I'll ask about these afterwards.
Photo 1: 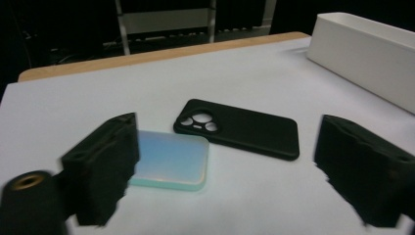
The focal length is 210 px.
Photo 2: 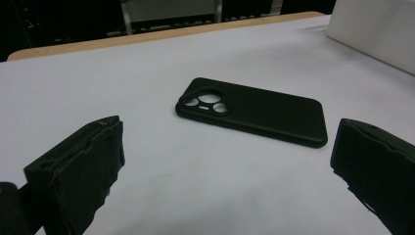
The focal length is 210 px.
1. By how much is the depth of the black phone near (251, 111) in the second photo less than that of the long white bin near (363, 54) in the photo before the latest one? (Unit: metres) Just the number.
0.151
